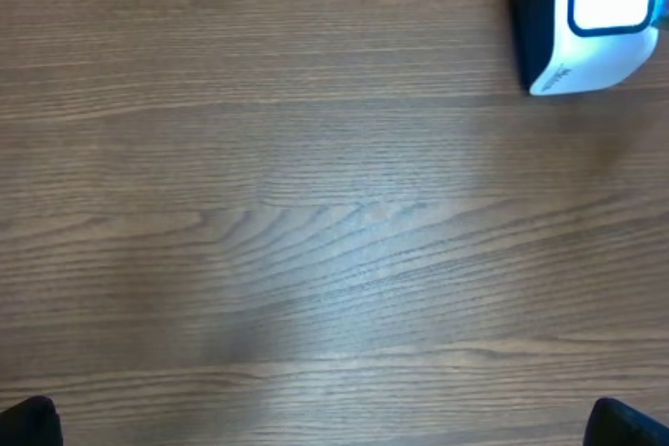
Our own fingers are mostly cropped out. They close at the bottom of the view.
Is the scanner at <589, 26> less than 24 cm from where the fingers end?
nope

